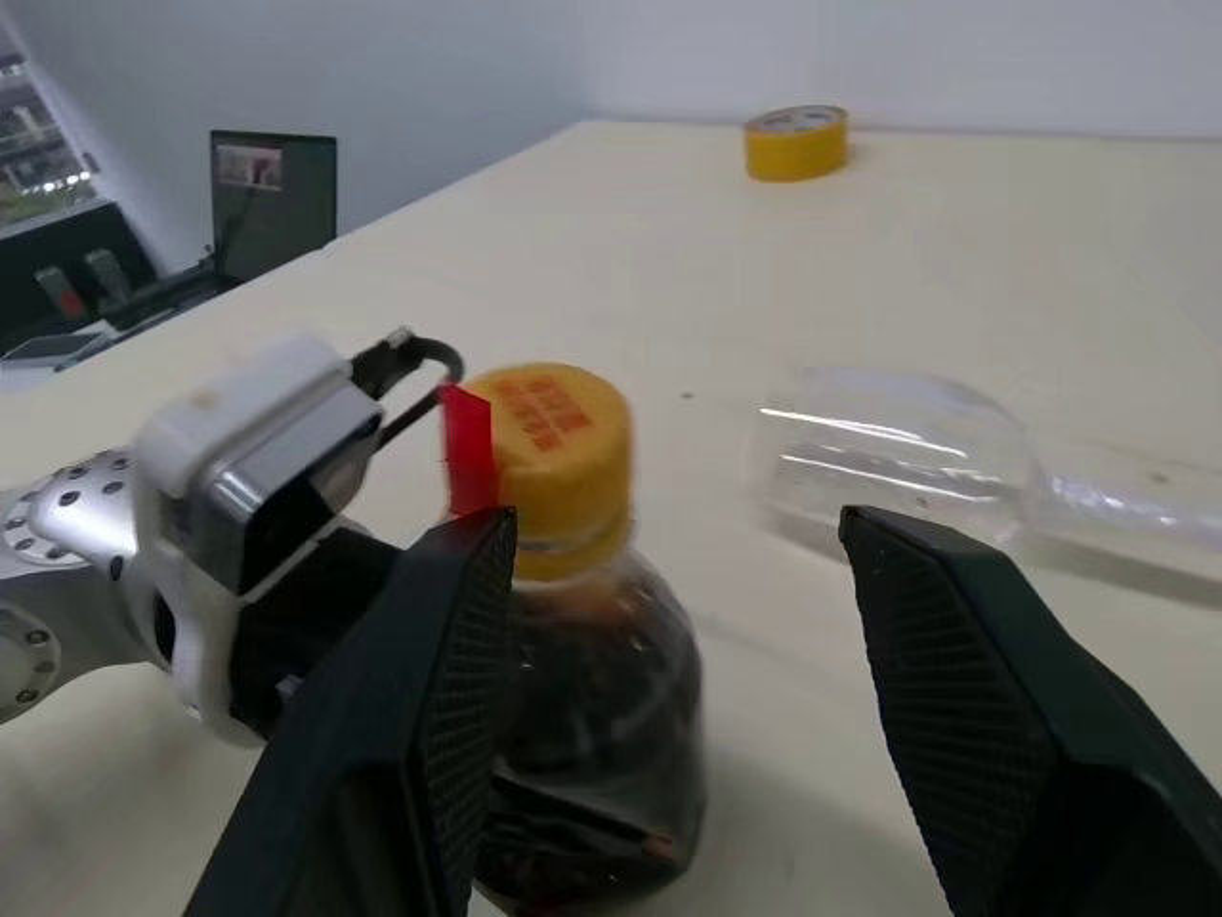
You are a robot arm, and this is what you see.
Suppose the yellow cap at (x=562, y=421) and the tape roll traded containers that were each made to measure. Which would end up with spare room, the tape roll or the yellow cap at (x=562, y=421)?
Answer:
the yellow cap
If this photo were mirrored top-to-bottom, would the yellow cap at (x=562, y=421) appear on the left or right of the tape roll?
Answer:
left
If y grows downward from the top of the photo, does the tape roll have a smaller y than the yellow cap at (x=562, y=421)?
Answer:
yes
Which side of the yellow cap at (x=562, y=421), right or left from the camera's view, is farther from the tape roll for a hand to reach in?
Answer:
left
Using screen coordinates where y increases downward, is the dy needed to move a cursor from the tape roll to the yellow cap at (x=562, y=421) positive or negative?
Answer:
positive
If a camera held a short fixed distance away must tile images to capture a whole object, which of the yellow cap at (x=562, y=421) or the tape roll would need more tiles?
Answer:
the tape roll
